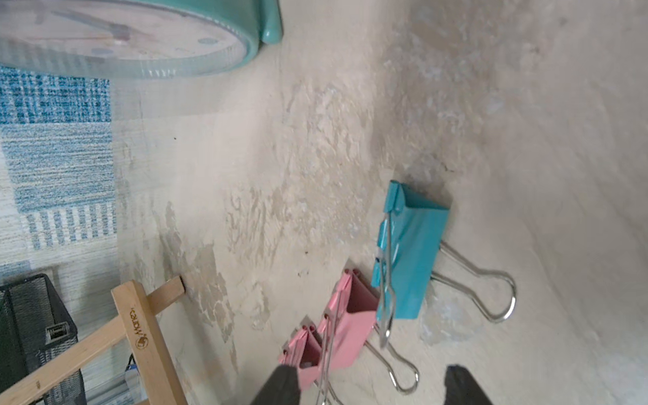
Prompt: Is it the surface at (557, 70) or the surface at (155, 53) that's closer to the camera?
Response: surface at (557, 70)

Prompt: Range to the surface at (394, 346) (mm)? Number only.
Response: 173

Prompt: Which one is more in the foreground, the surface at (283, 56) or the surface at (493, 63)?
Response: surface at (493, 63)

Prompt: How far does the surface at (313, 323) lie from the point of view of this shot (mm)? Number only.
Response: 225

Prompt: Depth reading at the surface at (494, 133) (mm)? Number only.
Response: 114

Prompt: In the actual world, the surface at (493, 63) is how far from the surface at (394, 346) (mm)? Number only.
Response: 132

